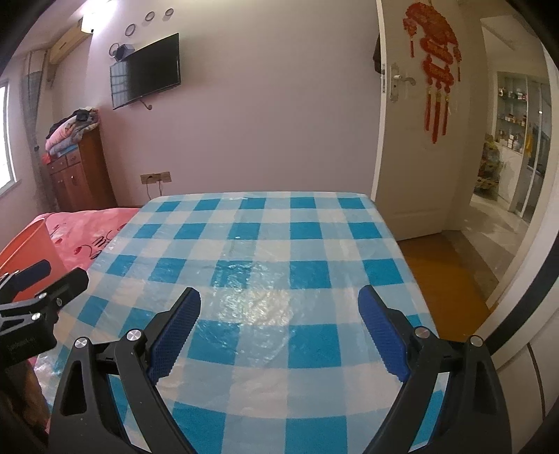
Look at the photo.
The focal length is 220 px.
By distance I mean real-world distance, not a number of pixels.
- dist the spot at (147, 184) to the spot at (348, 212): 1830 mm
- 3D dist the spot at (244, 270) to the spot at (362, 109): 1340 mm
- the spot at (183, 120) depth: 1309 mm
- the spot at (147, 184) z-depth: 1629 mm
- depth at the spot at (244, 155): 1438 mm
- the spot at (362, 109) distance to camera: 1171 mm
